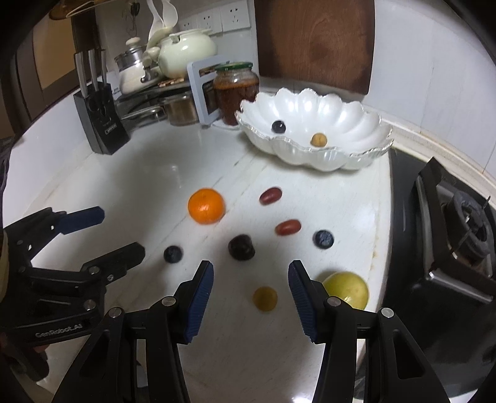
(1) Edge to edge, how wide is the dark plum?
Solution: 2.7 centimetres
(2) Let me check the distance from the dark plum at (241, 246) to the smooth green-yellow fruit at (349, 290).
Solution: 11.0 centimetres
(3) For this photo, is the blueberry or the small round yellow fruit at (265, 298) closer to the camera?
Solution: the small round yellow fruit
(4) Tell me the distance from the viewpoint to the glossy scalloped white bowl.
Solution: 33.2 centimetres
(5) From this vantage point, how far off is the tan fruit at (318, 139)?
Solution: 29.9 centimetres
